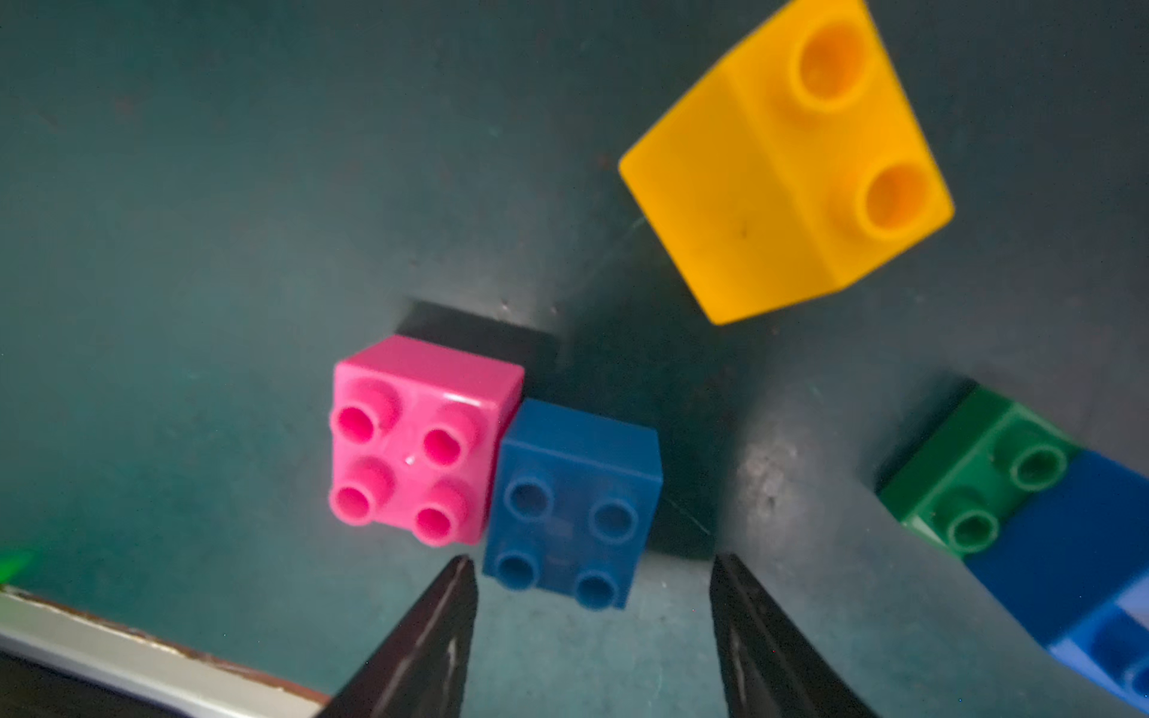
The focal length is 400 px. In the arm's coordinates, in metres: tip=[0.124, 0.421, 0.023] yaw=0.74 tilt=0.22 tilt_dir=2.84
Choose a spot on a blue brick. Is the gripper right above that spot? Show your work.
Blue brick: at (573, 504)
Going straight down, the gripper lands at: (588, 545)
Error right in the image ≈ -0.001 m
Error up in the image ≈ 0.027 m
Image right, in the arm's axes = (cos(yaw), sin(yaw)) = (cos(0.74), sin(0.74)) = (0.738, 0.674)
Image up, in the arm's axes = (-sin(yaw), cos(yaw)) = (-0.674, 0.738)
Move = error right × image right + error up × image up = -0.001 × (0.738, 0.674) + 0.027 × (-0.674, 0.738) = (-0.019, 0.019) m
New position = tip + move = (0.124, 0.421) + (-0.019, 0.019) = (0.105, 0.440) m
Distance to move = √((-0.019)² + 0.019²) = 0.027 m
Lined up (within 0.02 m)? 0.027 ≥ 0.02, so no
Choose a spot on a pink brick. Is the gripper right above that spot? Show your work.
Pink brick: at (423, 441)
Going straight down, the gripper lands at: (588, 545)
Error right in the image ≈ -0.029 m
Error up in the image ≈ 0.038 m
Image right, in the arm's axes = (cos(yaw), sin(yaw)) = (cos(0.74), sin(0.74)) = (0.738, 0.674)
Image up, in the arm's axes = (-sin(yaw), cos(yaw)) = (-0.674, 0.738)
Move = error right × image right + error up × image up = -0.029 × (0.738, 0.674) + 0.038 × (-0.674, 0.738) = (-0.047, 0.008) m
New position = tip + move = (0.124, 0.421) + (-0.047, 0.008) = (0.077, 0.429) m
Distance to move = √((-0.047)² + 0.008²) = 0.048 m
Lined up (within 0.02 m)? 0.048 ≥ 0.02, so no
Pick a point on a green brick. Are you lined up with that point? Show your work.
Green brick: at (982, 490)
Going straight down, the gripper lands at: (588, 545)
Error right in the image ≈ 0.082 m
Error up in the image ≈ 0.027 m
Image right, in the arm's axes = (cos(yaw), sin(yaw)) = (cos(0.74), sin(0.74)) = (0.738, 0.674)
Image up, in the arm's axes = (-sin(yaw), cos(yaw)) = (-0.674, 0.738)
Move = error right × image right + error up × image up = 0.082 × (0.738, 0.674) + 0.027 × (-0.674, 0.738) = (0.042, 0.075) m
New position = tip + move = (0.124, 0.421) + (0.042, 0.075) = (0.166, 0.496) m
Distance to move = √(0.042² + 0.075²) = 0.086 m
Lined up (within 0.02 m)? 0.086 ≥ 0.02, so no
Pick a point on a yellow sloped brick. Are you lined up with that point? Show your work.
Yellow sloped brick: at (784, 168)
Going straight down, the gripper lands at: (588, 545)
Error right in the image ≈ 0.027 m
Error up in the image ≈ 0.082 m
Image right, in the arm's axes = (cos(yaw), sin(yaw)) = (cos(0.74), sin(0.74)) = (0.738, 0.674)
Image up, in the arm's axes = (-sin(yaw), cos(yaw)) = (-0.674, 0.738)
Move = error right × image right + error up × image up = 0.027 × (0.738, 0.674) + 0.082 × (-0.674, 0.738) = (-0.035, 0.079) m
New position = tip + move = (0.124, 0.421) + (-0.035, 0.079) = (0.089, 0.500) m
Distance to move = √((-0.035)² + 0.079²) = 0.086 m
Lined up (within 0.02 m)? 0.086 ≥ 0.02, so no
